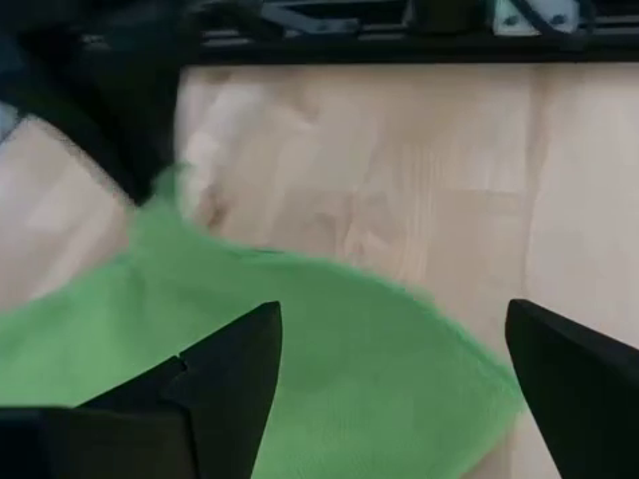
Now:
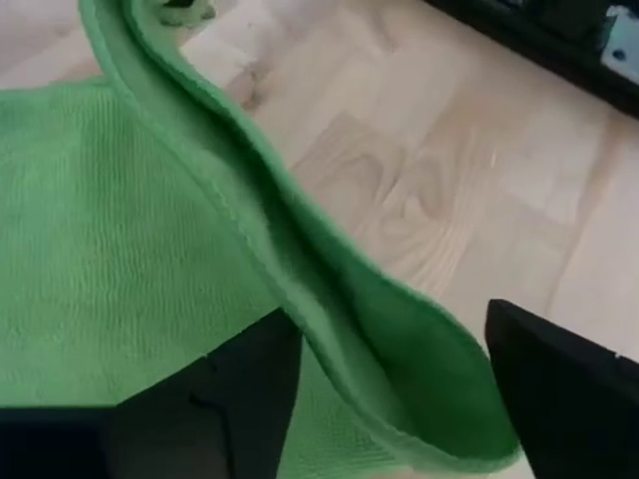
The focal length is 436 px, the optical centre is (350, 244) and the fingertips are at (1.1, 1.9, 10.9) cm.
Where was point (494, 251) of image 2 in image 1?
[456, 245]
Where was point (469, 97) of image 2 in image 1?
[394, 123]
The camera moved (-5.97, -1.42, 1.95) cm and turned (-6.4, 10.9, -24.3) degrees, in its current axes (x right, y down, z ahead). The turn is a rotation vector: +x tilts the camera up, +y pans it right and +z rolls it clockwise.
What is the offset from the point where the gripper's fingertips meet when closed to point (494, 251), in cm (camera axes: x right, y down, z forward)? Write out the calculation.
Match in image 1: (456, 245)
Lens distortion: small
Without the rotation = (456, 245) rotated by (6.4, -10.9, 24.3) degrees = (374, 223)
Shift in x = 374 - 494 = -120 px
Pixels from centre = 374 - 350 = 24 px
Depth = (focal length · move right - pixels from centre · move ahead) / shift = (436 · (-5.97) - 24 · 1.95) / (-120) = (-2602.92 - 46.8) / (-120) = -2649.72 / (-120) = 22.1 cm
Right of the camera = (x - centre x) · depth / focal length = (494 - 350) · 22.1 / 436 = 7.3 cm
Down from the camera = (y - centre y) · depth / focal length = (251 - 244) · 22.1 / 436 = 0.4 cm
Offset = (right, down, depth) - fingertips = (7.3, 0.4, 22.1) - (1.1, 1.9, 10.9) = (6.2, -1.5, 11.2) cm
Between the fingers? no
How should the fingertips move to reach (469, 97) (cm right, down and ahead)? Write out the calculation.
Match in image 1: (394, 123)
Lens distortion: small
Without the rotation = (394, 123) rotated by (6.4, -10.9, 24.3) degrees = (371, 84)
Shift in x = 371 - 469 = -98 px
Pixels from centre = 371 - 350 = 21 px
Depth = (focal length · move right - pixels from centre · move ahead) / shift = (436 · (-5.97) - 21 · 1.95) / (-98) = (-2602.92 - 40.95) / (-98) = -2643.87 / (-98) = 27.0 cm
Right of the camera = (x - centre x) · depth / focal length = (469 - 350) · 27.0 / 436 = 7.4 cm
Down from the camera = (y - centre y) · depth / focal length = (97 - 244) · 27.0 / 436 = -9.1 cm
Offset = (right, down, depth) - fingertips = (7.4, -9.1, 27.0) - (1.1, 1.9, 10.9) = (6.3, -11.0, 16.1) cm
Between the fingers? no
